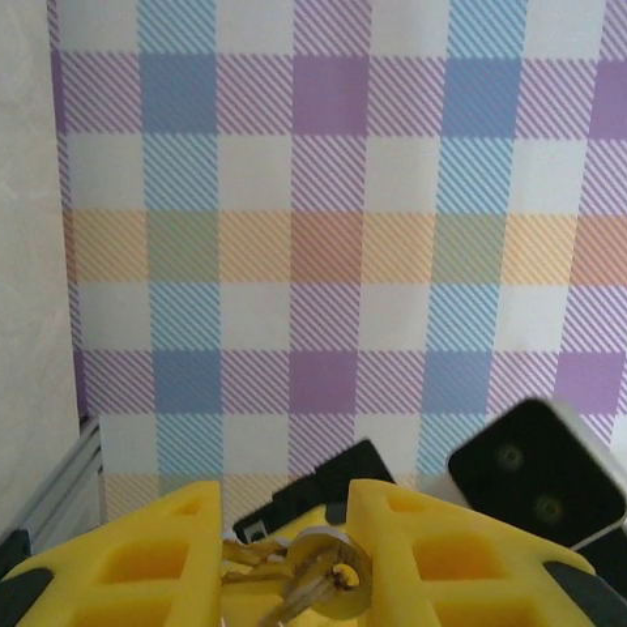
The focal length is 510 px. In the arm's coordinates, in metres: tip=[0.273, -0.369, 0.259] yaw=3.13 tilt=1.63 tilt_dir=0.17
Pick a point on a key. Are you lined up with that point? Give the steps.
Key: pixel (314, 591)
Where the gripper would land if lowered straight down: left of the image
Gap right in the image ≈ -0.006 m (as if seen from straight overhead; perspective puts the point's pixel right of the landing spot)
Gap up in the image ≈ 0.025 m
Image right, in the arm's axes = (cos(yaw), sin(yaw)) = (cos(3.13), sin(3.13)) = (-1.000, 0.012)
Image up, in the arm's axes = (-sin(yaw), cos(yaw)) = (-0.012, -1.000)
Move = gap right × image right + gap up × image up = -0.006 × (-1.000, 0.012) + 0.025 × (-0.012, -1.000) = (0.006, -0.025) m
New position = tip + move = (0.273, -0.369) + (0.006, -0.025) = (0.279, -0.394) m
Length of the move = √(0.006² + (-0.025)²) = 0.026 m
Lined up (within 0.02 m)? 0.026 ≥ 0.02, so no
